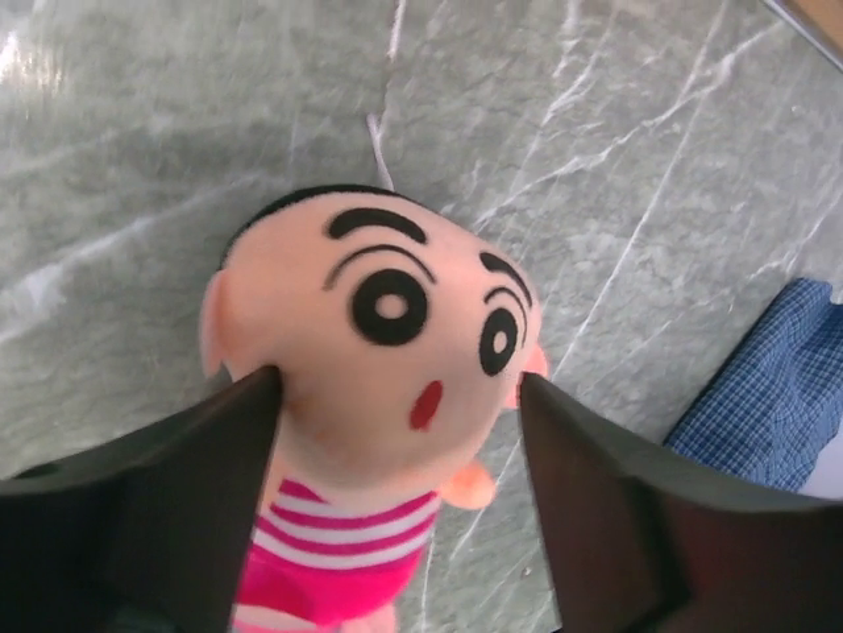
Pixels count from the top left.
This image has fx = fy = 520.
Quick sanity check: is the pink-clad doll closer than 0.3 inches to the end effector tips? -> no
